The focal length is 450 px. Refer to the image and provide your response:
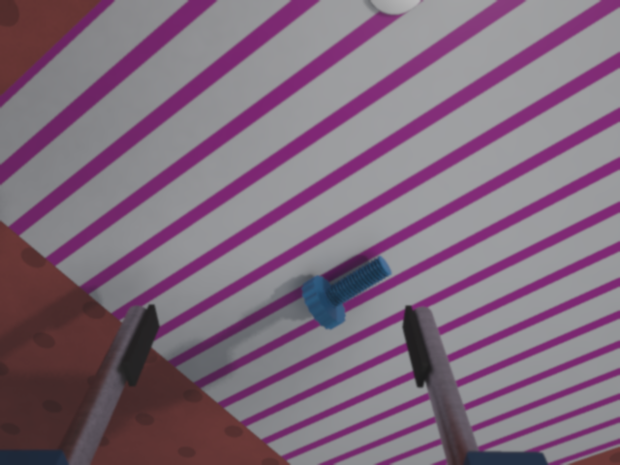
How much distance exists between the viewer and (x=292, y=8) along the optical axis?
0.152 metres

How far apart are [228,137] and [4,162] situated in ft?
0.301

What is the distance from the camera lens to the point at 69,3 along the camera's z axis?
155 mm

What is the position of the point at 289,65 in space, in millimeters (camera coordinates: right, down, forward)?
(-7, -60, 162)

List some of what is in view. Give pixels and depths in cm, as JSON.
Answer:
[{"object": "bolt", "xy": [340, 292], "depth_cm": 19.5}]

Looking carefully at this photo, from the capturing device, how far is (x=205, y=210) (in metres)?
0.192

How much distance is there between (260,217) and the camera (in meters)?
0.193

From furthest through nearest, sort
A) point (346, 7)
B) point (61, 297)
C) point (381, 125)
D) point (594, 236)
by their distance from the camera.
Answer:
point (61, 297) > point (594, 236) > point (381, 125) > point (346, 7)

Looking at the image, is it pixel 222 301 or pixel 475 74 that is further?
pixel 222 301

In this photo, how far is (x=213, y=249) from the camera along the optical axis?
0.662 ft

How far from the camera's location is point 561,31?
0.510ft

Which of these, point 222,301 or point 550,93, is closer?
point 550,93

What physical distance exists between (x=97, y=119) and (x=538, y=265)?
0.196m

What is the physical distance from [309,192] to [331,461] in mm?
185

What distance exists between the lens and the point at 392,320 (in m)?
0.222

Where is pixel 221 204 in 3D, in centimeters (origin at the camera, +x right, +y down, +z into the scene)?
(-3.7, -1.2, 19.0)

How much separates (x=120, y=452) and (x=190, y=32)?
25.4 centimetres

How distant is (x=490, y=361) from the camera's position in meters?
0.235
